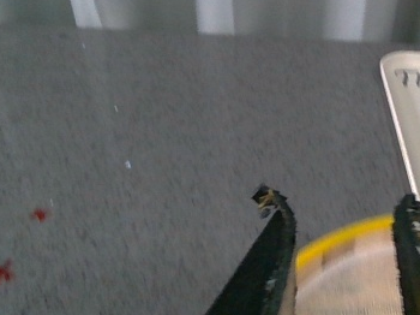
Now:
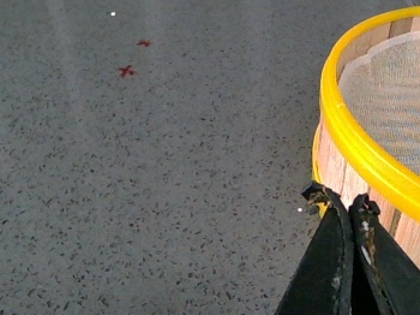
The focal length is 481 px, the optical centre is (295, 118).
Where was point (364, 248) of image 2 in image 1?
on the gripper
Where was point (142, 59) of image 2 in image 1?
[28, 247]
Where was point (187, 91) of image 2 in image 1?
[70, 314]
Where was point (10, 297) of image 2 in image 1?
out of view
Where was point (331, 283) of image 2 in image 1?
on the gripper
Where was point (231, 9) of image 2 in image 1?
[161, 142]
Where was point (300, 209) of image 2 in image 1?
out of view
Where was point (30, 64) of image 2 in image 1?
out of view
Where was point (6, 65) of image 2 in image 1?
out of view
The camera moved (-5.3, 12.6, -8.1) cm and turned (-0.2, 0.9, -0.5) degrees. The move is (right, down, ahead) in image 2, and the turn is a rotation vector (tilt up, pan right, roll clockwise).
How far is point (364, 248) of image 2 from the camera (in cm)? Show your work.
In image 1: it moves with the camera, so can't triangulate
Depth by eye ~ 8.3 cm
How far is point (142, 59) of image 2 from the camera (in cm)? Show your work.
In image 1: (28, 247)
Lens distortion: small
Without the rotation = (28, 247) rotated by (0.2, -0.9, 0.5) degrees = (17, 244)
Disparity in y = 244 - 59 = 185 px
Pixels from centre = 244 - 118 = 126 px
Depth = (focal length * move down - pixels from centre * move ahead) / disparity = (481 * 12.6 - 126 * (-8.1)) / 185 = (6060.6 - (-1020.6)) / 185 = 7081.2 / 185 = 38.3 cm
